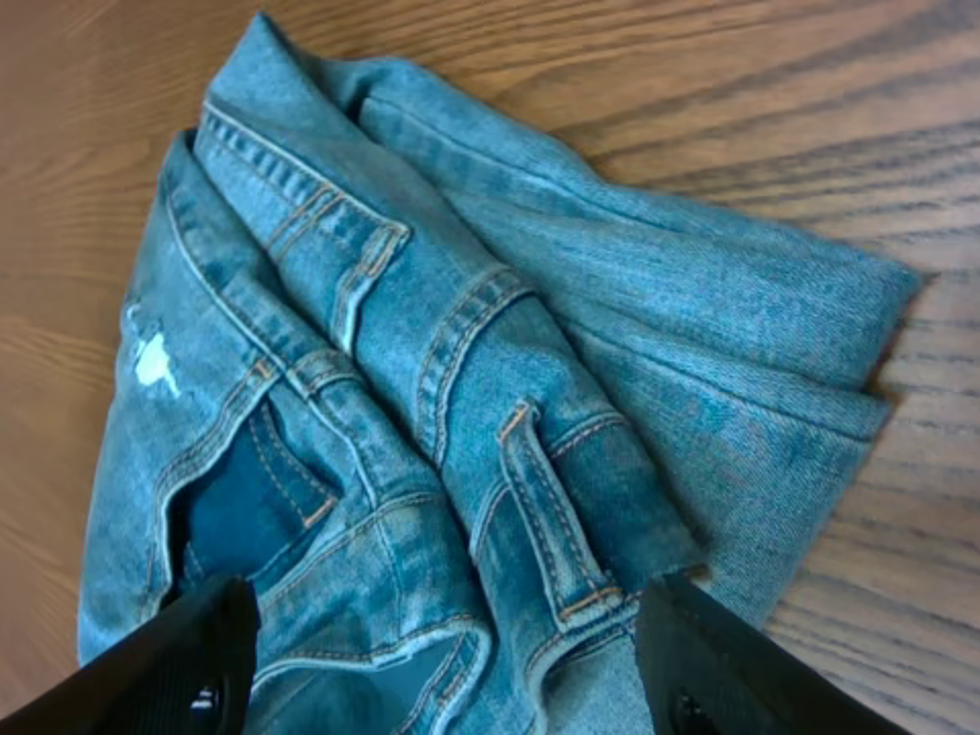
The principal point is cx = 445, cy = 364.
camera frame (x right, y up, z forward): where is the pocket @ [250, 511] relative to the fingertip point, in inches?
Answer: (-2.3, -0.3, 4.0)
